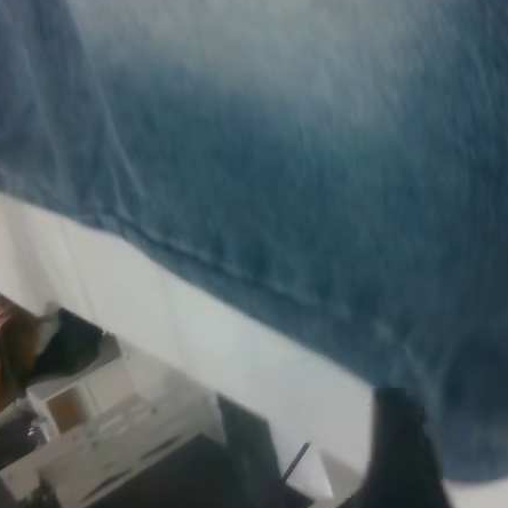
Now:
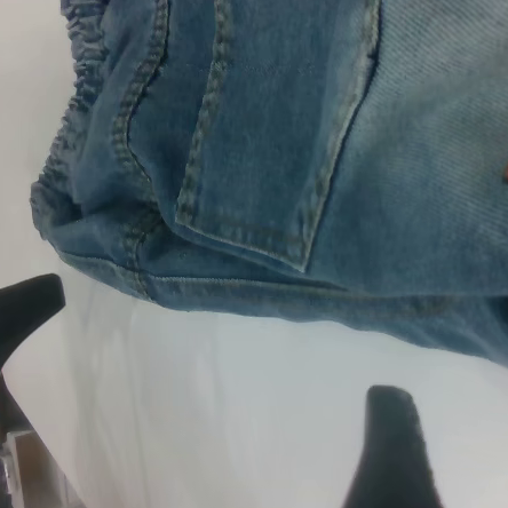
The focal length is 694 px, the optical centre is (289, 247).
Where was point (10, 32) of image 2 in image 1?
out of view
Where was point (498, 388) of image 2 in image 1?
out of view
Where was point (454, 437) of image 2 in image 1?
out of view
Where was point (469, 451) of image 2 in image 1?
out of view
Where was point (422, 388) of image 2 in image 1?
out of view
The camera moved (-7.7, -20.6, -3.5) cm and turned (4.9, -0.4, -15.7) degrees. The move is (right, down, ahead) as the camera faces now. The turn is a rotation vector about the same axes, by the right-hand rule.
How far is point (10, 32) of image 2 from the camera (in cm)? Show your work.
Match in image 1: out of view, so can't triangulate
Depth by eye ≈ 56.9 cm
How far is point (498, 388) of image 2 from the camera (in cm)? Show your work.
Match in image 1: out of view, so can't triangulate
Depth by eye ≈ 20.7 cm
